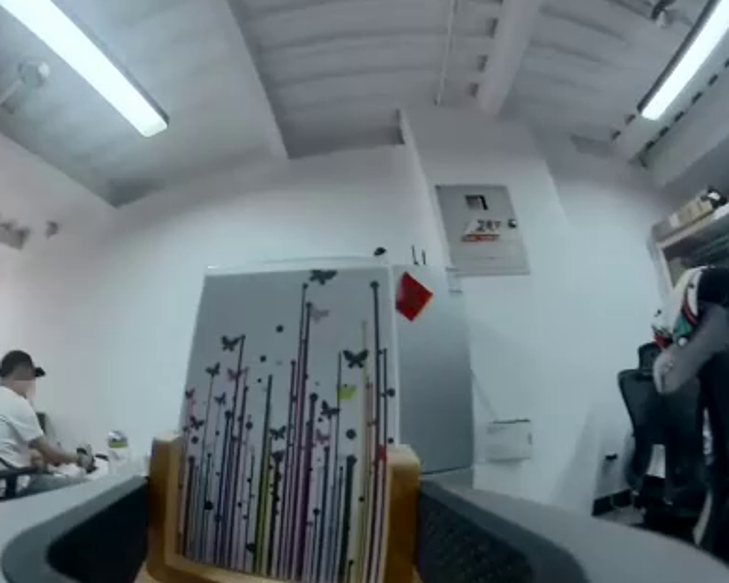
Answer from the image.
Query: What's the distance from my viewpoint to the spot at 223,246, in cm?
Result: The spot at 223,246 sits about 193.6 cm away.
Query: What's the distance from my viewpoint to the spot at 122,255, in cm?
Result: I'd say 193.1 cm.
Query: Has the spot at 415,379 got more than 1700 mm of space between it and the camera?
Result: no
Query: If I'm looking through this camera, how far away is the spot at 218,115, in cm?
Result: 178.0 cm or so.
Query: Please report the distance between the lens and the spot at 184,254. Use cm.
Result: The spot at 184,254 sits about 192.1 cm away.
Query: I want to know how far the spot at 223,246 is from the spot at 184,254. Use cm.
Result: approx 35.0 cm
